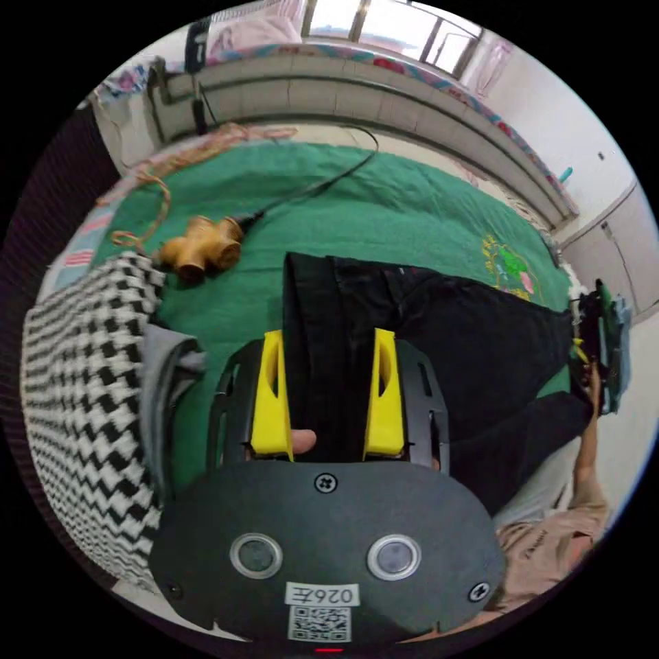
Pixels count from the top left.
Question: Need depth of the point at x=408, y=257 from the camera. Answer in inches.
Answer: The depth is 9.5 in.

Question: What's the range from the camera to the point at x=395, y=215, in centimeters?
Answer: 27.3 cm, roughly.

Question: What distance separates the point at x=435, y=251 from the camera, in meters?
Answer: Estimated at 0.257 m.

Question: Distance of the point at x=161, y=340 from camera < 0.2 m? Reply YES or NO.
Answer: YES

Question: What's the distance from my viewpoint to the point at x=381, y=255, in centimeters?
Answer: It's about 23.3 cm away.

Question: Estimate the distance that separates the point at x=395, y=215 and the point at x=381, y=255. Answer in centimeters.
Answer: I'd say 11.0 cm.

